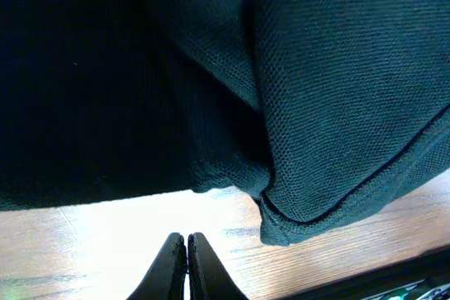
In the end effector frame, the vertical misalignment between the approach axis and the dark garment located at <100, 100> is 0.053m up.
For alignment with the dark garment located at <100, 100>, the direction of travel is left.
